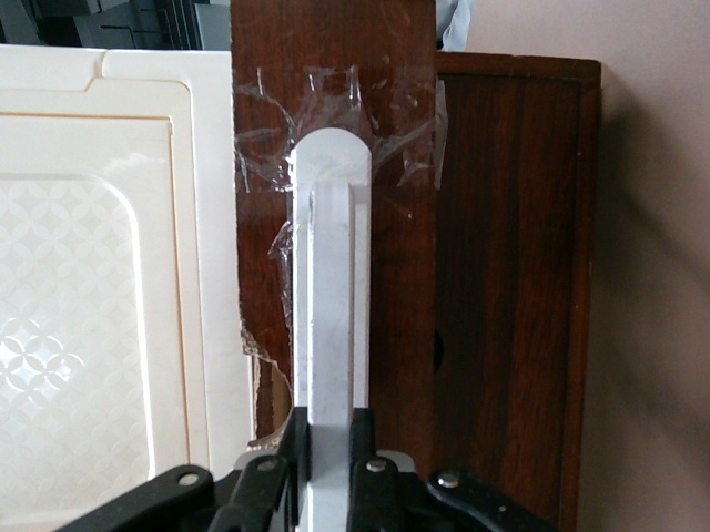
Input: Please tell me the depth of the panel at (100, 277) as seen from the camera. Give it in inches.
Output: 9.5 inches
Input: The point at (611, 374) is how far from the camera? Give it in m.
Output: 0.258 metres
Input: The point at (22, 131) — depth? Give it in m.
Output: 0.226 metres
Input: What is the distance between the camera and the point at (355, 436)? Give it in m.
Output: 0.136 metres
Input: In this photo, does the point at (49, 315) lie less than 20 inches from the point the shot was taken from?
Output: yes
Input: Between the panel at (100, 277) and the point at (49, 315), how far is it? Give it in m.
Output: 0.037 metres
